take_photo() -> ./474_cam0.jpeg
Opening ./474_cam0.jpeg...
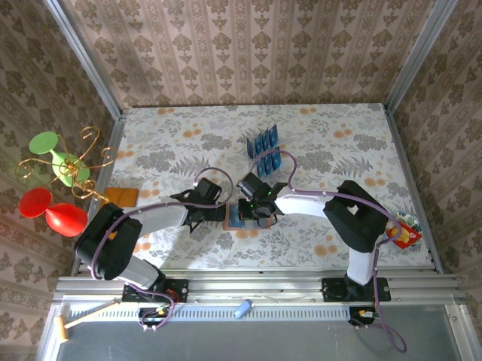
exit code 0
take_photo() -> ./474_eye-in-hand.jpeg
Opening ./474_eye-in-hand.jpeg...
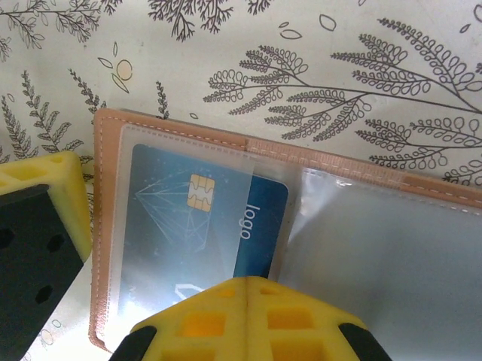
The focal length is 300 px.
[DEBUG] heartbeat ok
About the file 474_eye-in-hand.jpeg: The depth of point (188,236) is 0.105 metres.
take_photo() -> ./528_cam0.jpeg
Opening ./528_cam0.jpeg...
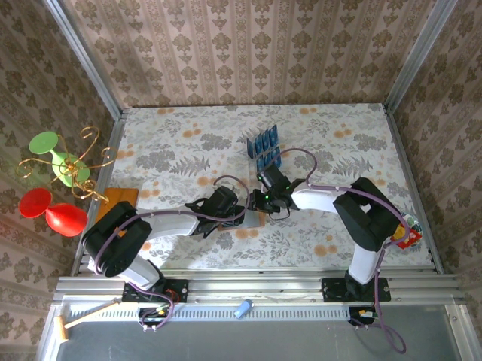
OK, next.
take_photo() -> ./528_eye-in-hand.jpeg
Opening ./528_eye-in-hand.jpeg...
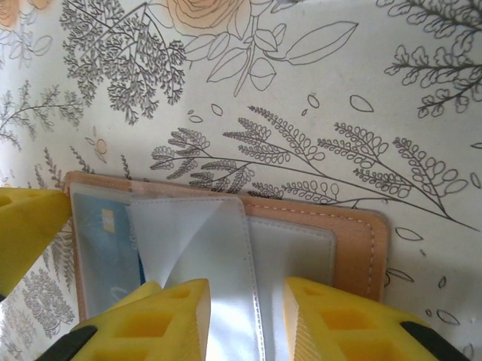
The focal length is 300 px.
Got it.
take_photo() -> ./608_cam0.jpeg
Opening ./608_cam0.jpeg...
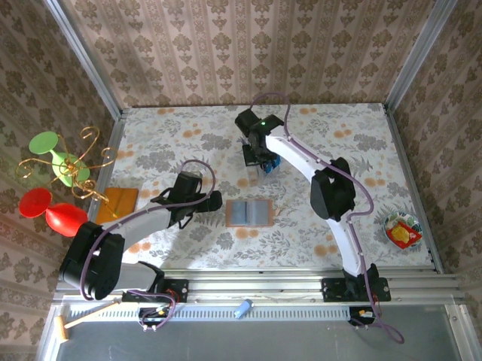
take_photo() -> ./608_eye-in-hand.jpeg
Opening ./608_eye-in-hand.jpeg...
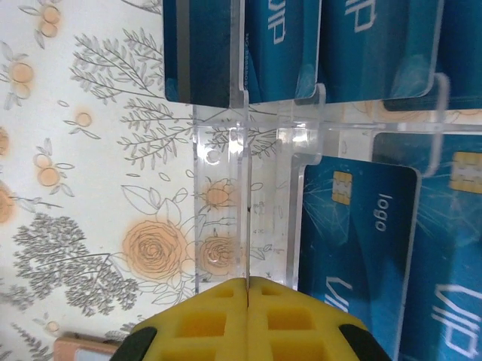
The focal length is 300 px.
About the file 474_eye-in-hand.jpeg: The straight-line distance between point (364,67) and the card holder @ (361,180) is 0.030 metres.
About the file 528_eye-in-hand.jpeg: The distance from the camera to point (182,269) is 0.122 metres.
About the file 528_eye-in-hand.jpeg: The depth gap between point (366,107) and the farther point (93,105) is 0.063 metres.
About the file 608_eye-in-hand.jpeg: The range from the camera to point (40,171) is 0.177 metres.
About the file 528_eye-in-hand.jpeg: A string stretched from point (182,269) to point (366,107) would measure 0.092 metres.
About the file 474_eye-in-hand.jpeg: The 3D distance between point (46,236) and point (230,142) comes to 0.064 metres.
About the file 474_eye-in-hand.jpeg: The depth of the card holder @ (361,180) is 0.081 metres.
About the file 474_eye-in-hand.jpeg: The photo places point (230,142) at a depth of 0.094 metres.
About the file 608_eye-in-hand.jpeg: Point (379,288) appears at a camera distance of 0.093 metres.
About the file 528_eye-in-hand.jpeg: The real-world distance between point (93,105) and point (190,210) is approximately 0.074 metres.
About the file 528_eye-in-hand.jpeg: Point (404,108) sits 0.073 metres from the camera.
